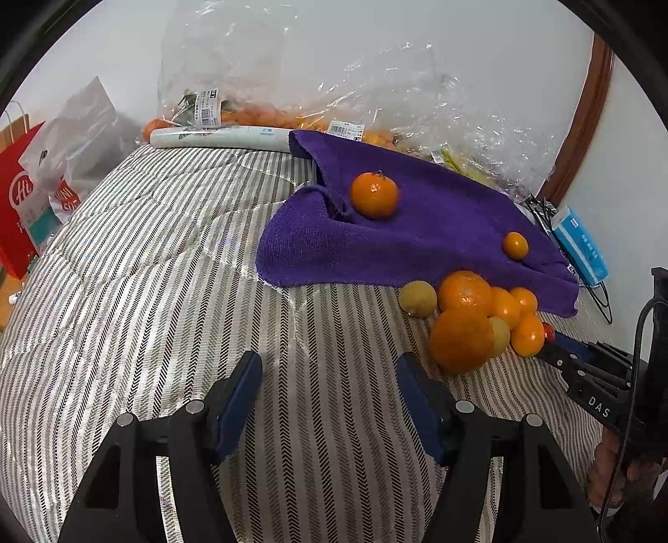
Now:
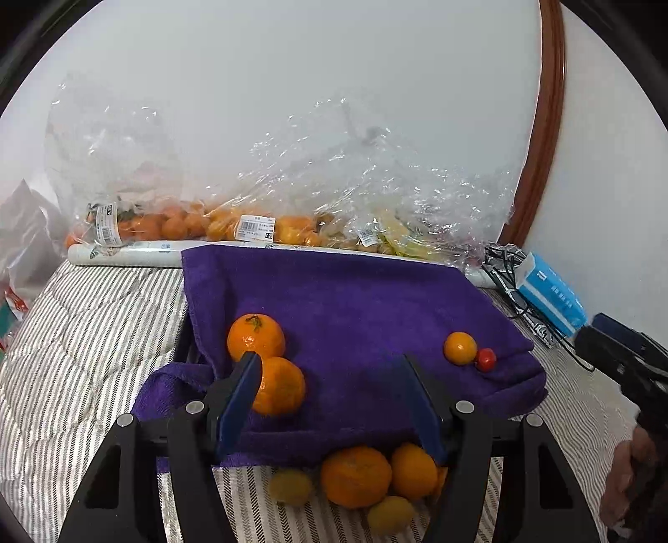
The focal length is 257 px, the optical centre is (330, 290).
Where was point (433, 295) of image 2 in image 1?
[489, 211]
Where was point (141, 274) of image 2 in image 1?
[237, 153]
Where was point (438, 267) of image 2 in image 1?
[494, 190]
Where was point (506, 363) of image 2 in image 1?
[548, 267]
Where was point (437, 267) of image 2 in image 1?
[493, 190]
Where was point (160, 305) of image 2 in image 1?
[265, 171]
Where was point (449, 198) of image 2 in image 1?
[505, 141]
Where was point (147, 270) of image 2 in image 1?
[243, 151]
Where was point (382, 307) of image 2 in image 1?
[454, 206]
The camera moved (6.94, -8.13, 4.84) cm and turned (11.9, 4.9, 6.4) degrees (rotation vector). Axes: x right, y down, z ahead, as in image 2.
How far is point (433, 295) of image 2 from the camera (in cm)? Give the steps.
Same point in image 1: (489, 211)
Lens distortion: too large to triangulate
Depth: about 31.9 cm
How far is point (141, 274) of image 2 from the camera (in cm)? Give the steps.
Same point in image 1: (237, 153)
Lens distortion: too large to triangulate
Depth: about 25.2 cm
